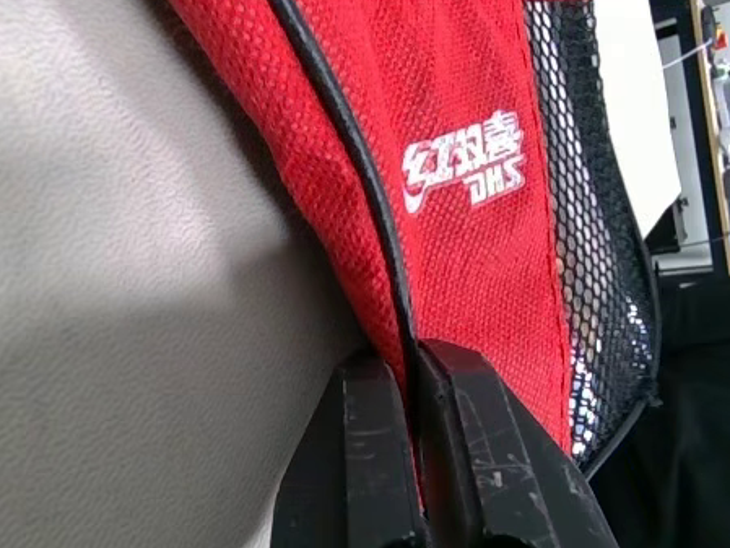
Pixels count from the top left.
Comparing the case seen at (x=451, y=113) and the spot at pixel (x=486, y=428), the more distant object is the case seen at (x=451, y=113).
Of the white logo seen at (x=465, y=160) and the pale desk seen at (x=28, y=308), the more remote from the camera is the white logo.
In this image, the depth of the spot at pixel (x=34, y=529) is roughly 3 inches.
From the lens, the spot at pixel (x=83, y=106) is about 3 inches away.
